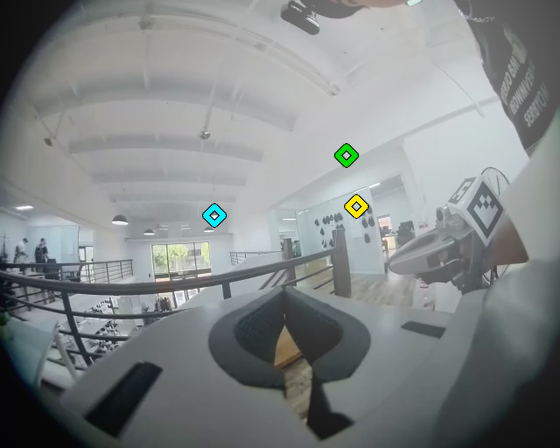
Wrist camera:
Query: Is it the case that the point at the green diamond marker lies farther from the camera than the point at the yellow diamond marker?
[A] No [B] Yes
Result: [A] No
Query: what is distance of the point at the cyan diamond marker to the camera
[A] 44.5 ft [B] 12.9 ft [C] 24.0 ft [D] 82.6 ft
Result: [B] 12.9 ft
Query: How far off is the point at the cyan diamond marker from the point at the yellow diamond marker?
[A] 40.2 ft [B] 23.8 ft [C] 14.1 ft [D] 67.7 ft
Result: [C] 14.1 ft
